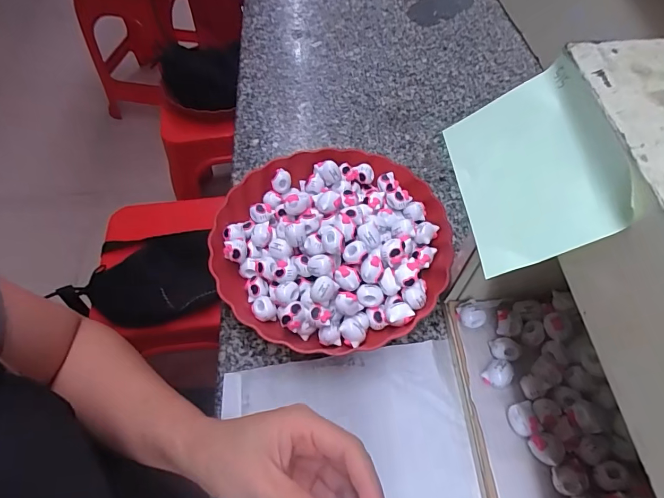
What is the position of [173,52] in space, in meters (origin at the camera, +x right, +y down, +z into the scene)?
(-0.428, -0.530, 1.109)

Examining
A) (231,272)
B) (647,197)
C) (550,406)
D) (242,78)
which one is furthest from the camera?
(242,78)

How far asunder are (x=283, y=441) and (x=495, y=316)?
0.840ft

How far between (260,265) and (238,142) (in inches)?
9.52

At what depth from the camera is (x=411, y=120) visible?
61.3cm

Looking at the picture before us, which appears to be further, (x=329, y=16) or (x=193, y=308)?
(x=329, y=16)

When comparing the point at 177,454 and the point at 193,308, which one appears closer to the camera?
the point at 177,454

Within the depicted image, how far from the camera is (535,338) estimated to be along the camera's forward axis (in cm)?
38.9

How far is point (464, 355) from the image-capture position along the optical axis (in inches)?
15.16

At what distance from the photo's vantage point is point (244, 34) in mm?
756

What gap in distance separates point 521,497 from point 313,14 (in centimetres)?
82.0

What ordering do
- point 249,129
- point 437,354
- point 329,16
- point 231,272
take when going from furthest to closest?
point 329,16, point 249,129, point 231,272, point 437,354

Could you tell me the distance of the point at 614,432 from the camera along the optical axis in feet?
1.12

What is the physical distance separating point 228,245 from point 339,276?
0.12m

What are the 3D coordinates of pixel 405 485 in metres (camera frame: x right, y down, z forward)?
(0.063, 0.203, 0.352)

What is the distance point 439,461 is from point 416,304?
0.14 m

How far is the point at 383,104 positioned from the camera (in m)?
0.63

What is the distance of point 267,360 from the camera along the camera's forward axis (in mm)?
405

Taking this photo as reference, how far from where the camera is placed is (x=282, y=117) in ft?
2.02

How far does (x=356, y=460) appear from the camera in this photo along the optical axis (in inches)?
8.71

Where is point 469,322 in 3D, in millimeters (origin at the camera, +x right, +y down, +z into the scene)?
(132, 71, 394)

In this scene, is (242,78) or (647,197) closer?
(647,197)

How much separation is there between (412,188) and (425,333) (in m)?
0.17
